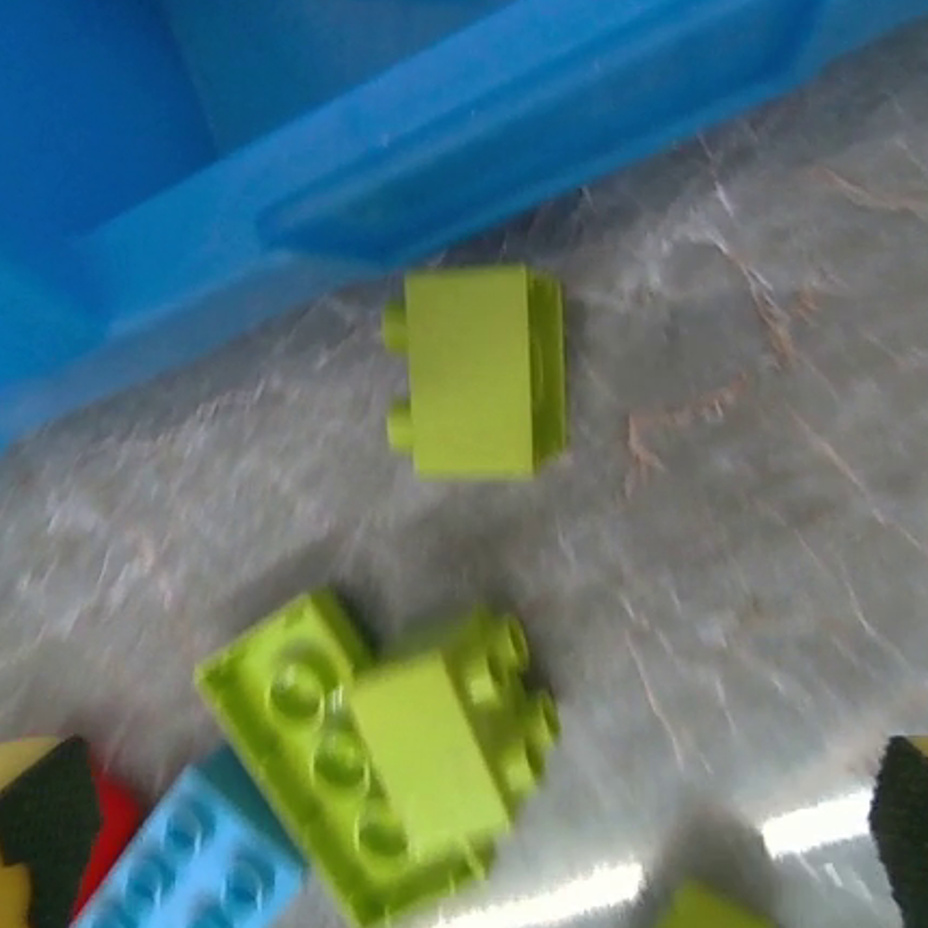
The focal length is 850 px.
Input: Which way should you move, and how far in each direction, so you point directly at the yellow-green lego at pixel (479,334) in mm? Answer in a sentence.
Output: Centering the claw on the yellow-green lego at pixel (479,334) means moving it 1 millimetre left and 33 millimetres up.
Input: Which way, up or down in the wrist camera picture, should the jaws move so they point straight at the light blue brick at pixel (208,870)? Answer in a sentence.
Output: In image space, the end effector points at the light blue brick at pixel (208,870) after moving down.
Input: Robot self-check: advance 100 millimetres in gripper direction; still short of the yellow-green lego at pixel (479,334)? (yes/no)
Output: no
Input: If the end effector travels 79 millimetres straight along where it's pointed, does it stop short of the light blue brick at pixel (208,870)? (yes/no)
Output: no
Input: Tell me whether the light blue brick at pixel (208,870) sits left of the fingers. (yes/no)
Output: yes
